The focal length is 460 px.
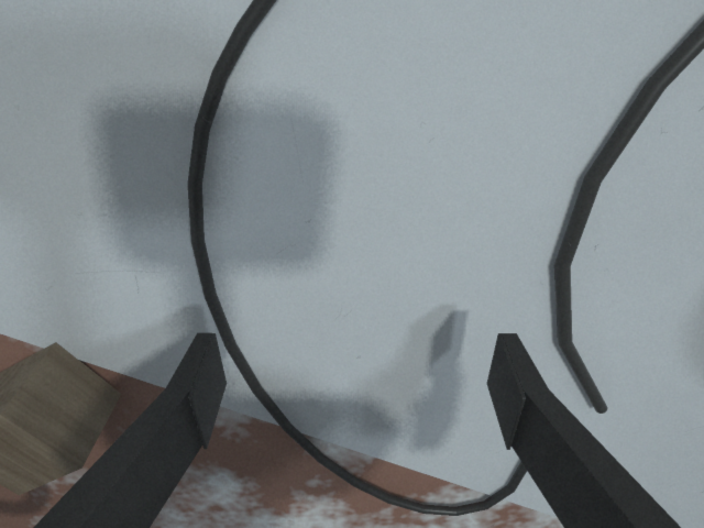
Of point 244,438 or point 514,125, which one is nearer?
point 514,125

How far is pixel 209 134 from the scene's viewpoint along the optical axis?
11.7 cm

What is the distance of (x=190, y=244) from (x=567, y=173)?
10.6cm

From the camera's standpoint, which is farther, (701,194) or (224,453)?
(224,453)

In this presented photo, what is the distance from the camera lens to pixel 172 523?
0.725ft

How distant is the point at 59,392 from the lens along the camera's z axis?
0.149m

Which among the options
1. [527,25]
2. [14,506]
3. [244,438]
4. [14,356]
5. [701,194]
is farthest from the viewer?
[14,506]

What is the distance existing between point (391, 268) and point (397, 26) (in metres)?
0.065

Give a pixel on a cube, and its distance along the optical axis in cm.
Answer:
[50, 417], 14.2 cm

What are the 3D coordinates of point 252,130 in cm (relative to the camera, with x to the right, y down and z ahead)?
(-2.5, -3.4, 11.6)

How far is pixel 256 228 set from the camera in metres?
0.132

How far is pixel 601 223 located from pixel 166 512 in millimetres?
219

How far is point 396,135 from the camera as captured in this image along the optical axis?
11.7 centimetres

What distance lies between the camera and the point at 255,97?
0.112 metres

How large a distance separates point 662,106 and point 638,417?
0.122m

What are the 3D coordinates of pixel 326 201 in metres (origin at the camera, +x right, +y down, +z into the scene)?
(-0.007, -0.017, 0.127)

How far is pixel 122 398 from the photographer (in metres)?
0.173

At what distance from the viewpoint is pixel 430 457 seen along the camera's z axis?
19.1 centimetres
